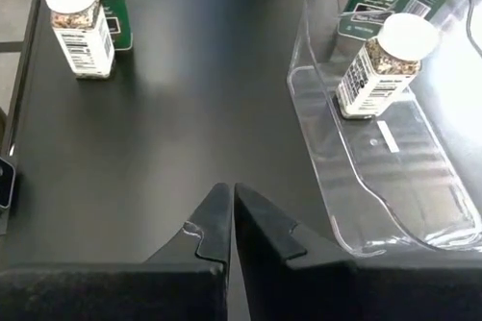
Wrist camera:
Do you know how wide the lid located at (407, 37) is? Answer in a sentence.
I'd say 0.044 m.
